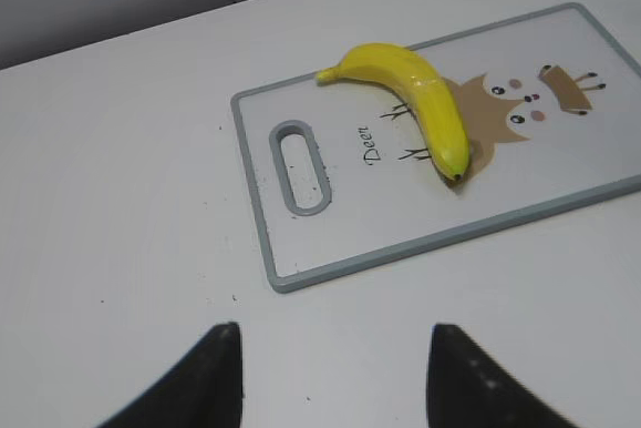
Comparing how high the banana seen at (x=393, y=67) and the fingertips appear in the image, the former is higher.
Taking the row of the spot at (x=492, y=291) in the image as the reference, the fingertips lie below it.
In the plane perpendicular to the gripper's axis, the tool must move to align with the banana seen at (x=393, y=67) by 57 mm right and 31 mm up.
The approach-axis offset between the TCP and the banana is 397 mm.
